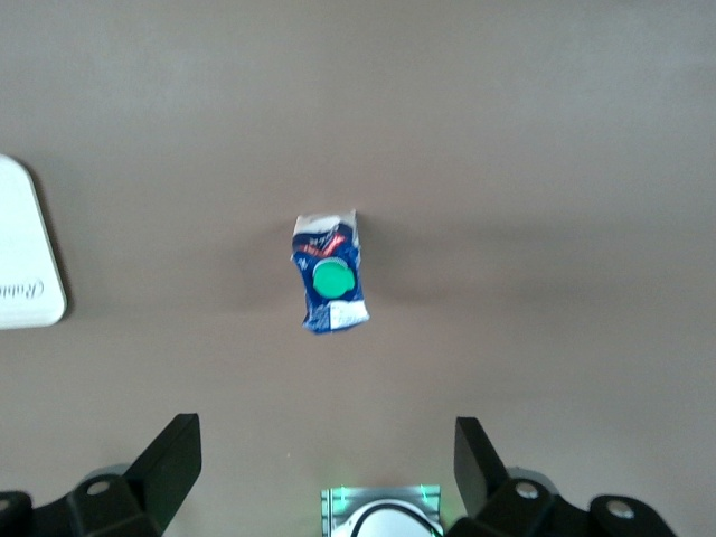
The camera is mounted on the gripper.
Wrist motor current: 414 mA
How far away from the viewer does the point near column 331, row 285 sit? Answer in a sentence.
From the viewpoint of this photo, the point near column 331, row 285 is 0.379 metres away.

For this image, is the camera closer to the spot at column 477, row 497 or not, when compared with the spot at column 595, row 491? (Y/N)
Y.

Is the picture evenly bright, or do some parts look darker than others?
The light is dim and a little uneven, with soft shadows on the surface and darker areas toward some edges.

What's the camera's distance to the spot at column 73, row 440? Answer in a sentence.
The camera's distance to the spot at column 73, row 440 comes out to 0.647 metres.

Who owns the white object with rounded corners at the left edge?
I can't tell from the photo who owns it.

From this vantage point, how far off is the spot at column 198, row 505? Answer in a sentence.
Looking through the camera, the spot at column 198, row 505 is about 0.697 metres away.

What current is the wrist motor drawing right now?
414 mA

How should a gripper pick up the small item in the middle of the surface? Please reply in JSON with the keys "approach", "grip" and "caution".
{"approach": "come in from above, centered on the item", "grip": "close gently on its two long sides", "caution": "avoid squeezing hard, since the packaging looks like it could crumple or tear"}

